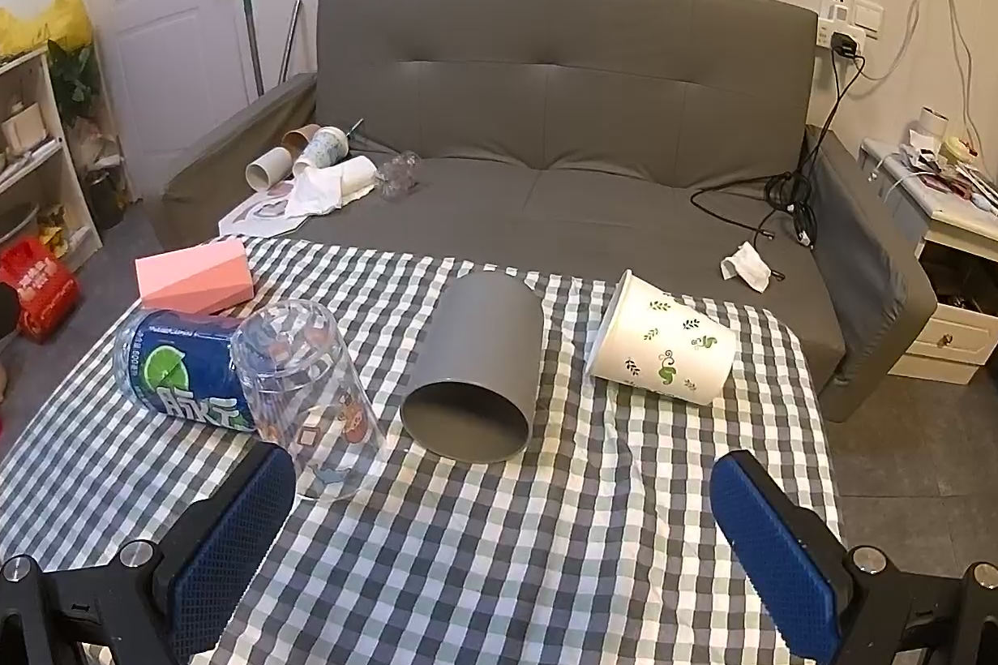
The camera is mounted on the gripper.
Exceeds 20 mm in width: the white cup @ (664, 349)?
A: Yes
B: No
A
Given the grey cup @ (477, 381) and the grey sofa @ (563, 85), return the one farther from the camera.
A: the grey cup
B: the grey sofa
B
What distance separates the table @ (506, 612) from the white cup @ (664, 349)?
A: 169 mm
B: 91 mm
C: 49 mm
A
